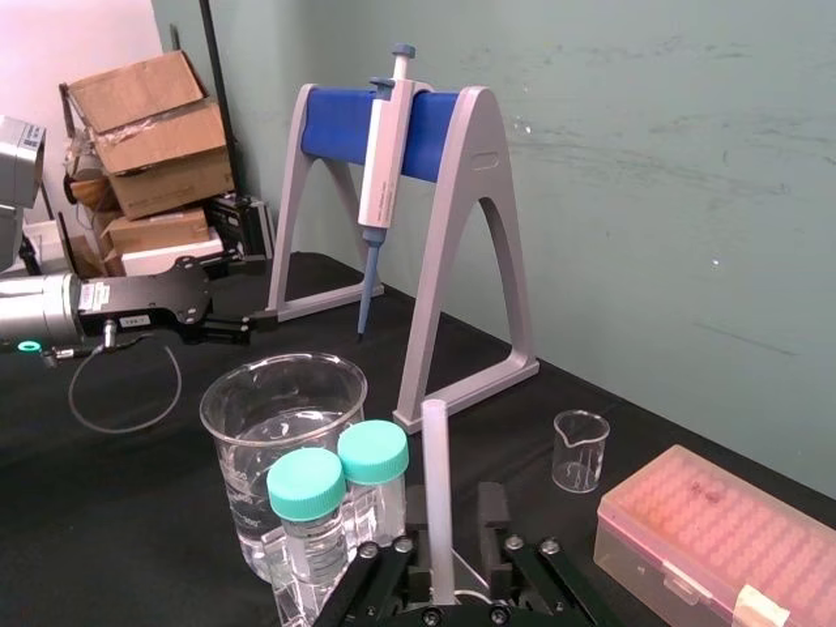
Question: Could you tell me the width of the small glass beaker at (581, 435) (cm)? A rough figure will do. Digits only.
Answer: 3

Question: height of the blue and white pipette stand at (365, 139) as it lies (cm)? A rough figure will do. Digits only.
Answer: 27

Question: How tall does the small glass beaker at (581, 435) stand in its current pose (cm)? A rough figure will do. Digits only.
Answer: 5

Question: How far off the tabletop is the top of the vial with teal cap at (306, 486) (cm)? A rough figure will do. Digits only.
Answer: 12

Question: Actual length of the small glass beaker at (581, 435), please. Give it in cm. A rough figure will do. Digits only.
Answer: 6

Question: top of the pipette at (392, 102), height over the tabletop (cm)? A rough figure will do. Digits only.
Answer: 27

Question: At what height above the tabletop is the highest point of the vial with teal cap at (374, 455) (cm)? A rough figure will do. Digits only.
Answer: 12

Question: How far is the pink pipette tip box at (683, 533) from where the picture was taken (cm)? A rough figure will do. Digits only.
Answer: 28

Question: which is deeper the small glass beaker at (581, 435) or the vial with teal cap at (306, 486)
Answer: small glass beaker

